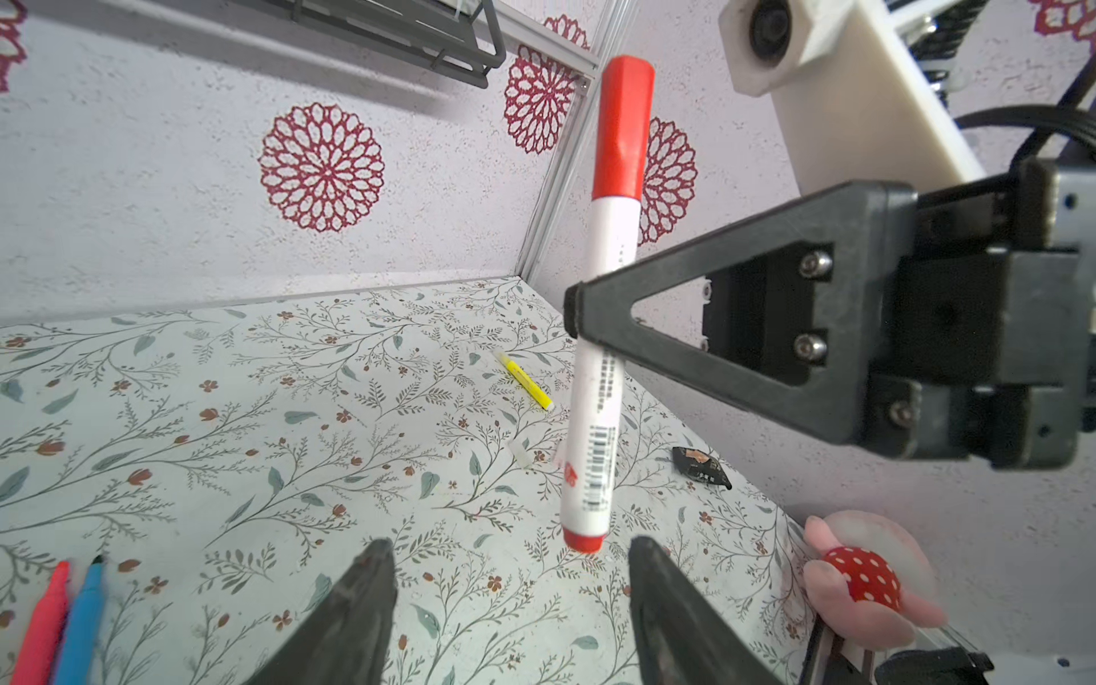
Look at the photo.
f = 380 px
In image terms, the vertical direction the small pale cap near (521, 454) must move to reach the plush toy near (859, 575) is down.
The way the black wrapper near (702, 468) must go, vertically in the frame, to land at the red pen cap near (623, 130) is up.
the small pale cap near (521, 454) is the destination; in depth from the camera, the red pen cap near (623, 130) goes farther
Moving the small pale cap near (521, 454) over to the black wrapper near (702, 468) requires a horizontal shift in the frame to the right.
Which way the small pale cap near (521, 454) moves to reach the plush toy near (859, 575), left or right in the image: right.
Along the camera's depth axis, the plush toy near (859, 575) relative to the red pen cap near (623, 130) is farther.
In distance from the camera, the red pen cap near (623, 130) compared with the black wrapper near (702, 468) is closer.
To place the red pen cap near (623, 130) at the plush toy near (859, 575), the robot would have to move it horizontally to the right in the image.
